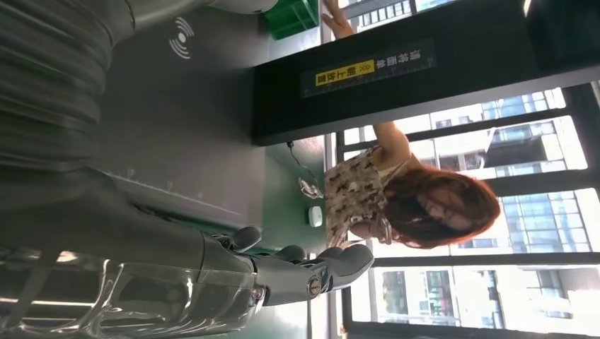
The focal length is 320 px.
Q1. Find the distance between the spot at pixel (233, 215) and the camera.
A: 42.3 centimetres
B: 20.4 centimetres
C: 29.4 centimetres
A1. A: 42.3 centimetres

